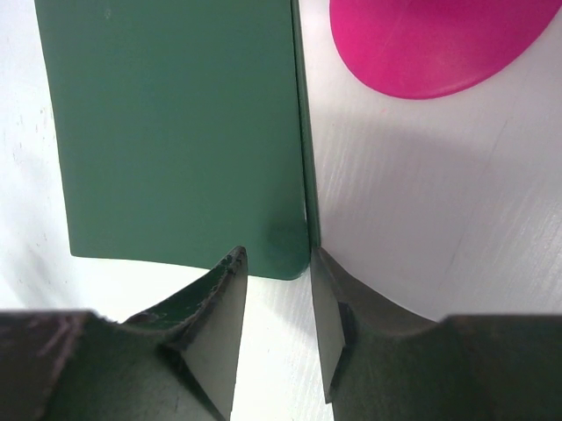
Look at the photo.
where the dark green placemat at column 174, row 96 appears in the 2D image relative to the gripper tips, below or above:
above
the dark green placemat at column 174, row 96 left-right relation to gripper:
left
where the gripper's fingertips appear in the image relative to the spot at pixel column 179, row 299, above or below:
above
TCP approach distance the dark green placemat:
8 cm
